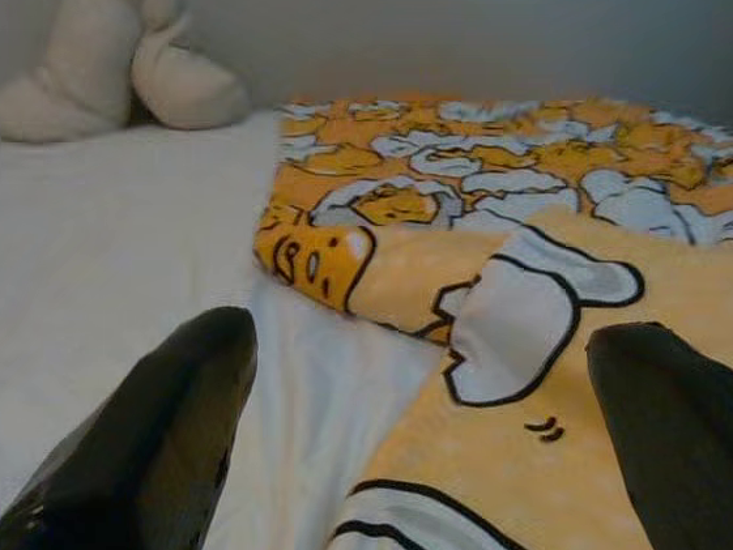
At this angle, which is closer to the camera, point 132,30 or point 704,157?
point 704,157

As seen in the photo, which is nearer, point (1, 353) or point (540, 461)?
point (540, 461)

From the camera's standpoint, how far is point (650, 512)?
0.266ft

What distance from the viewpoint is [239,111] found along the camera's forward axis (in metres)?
1.089

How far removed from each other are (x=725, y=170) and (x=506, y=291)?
58.7 cm

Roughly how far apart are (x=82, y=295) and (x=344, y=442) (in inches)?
12.49

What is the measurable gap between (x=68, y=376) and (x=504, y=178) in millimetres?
566

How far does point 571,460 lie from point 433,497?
0.261ft

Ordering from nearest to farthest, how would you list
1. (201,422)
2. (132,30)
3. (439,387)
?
(201,422) → (439,387) → (132,30)

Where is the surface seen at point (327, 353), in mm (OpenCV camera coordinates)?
(-28, 58, 388)

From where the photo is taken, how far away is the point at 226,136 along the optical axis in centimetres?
96.2

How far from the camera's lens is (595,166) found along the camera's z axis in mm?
757

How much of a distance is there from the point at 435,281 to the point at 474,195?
0.302m

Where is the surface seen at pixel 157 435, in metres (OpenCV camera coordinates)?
(-0.025, 0.019, 0.063)

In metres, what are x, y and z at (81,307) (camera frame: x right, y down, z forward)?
(-0.250, 0.029, 0.472)

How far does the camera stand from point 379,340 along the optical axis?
396 mm

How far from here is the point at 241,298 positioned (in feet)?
1.523

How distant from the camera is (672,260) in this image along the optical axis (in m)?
0.339

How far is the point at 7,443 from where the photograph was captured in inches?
12.97

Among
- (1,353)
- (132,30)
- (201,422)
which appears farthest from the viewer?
(132,30)

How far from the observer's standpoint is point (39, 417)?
1.143ft

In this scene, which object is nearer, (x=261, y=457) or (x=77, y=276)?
(x=261, y=457)

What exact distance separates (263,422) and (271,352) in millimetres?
74
